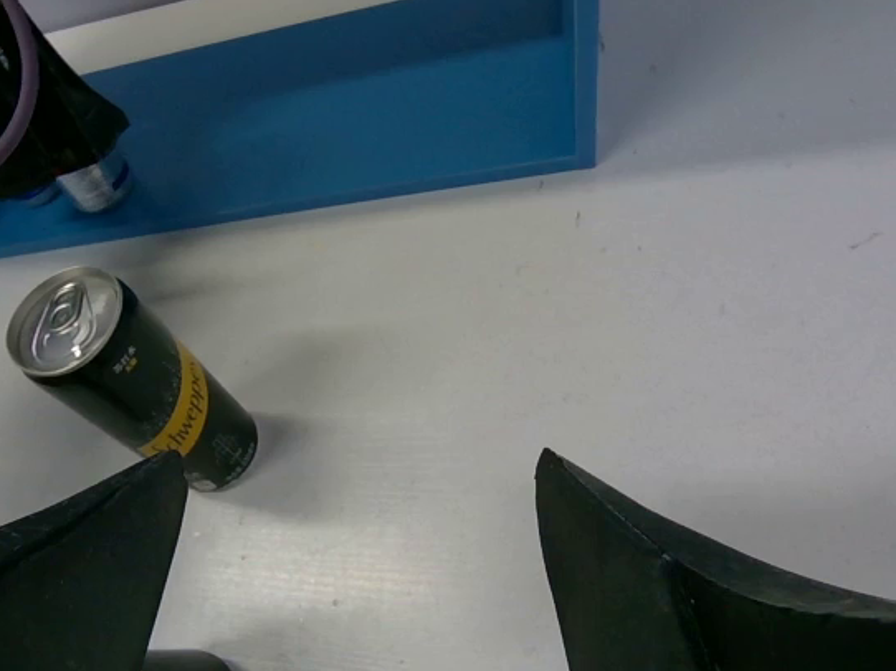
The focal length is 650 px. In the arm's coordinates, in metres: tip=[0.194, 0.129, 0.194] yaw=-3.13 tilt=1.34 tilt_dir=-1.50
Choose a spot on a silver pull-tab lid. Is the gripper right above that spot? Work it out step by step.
Silver pull-tab lid: at (66, 318)
Spot straight below the gripper: (480, 596)
Gap right in the picture ≈ -0.143 m
Gap up in the picture ≈ 0.094 m
Picture right, in the arm's axes = (cos(yaw), sin(yaw)) = (cos(-3.13), sin(-3.13)) = (-1.000, -0.012)
Picture up, in the arm's axes = (-sin(yaw), cos(yaw)) = (0.012, -1.000)
Move = gap right · picture right + gap up · picture up = -0.143 · (-1.000, -0.012) + 0.094 · (0.012, -1.000) = (0.144, -0.092) m
Goal = tip + move = (0.194, 0.129) + (0.144, -0.092) = (0.338, 0.037) m
Length of the move = √(0.144² + (-0.092)²) = 0.171 m
Lined up (within 0.02 m)? 0.171 ≥ 0.02, so no
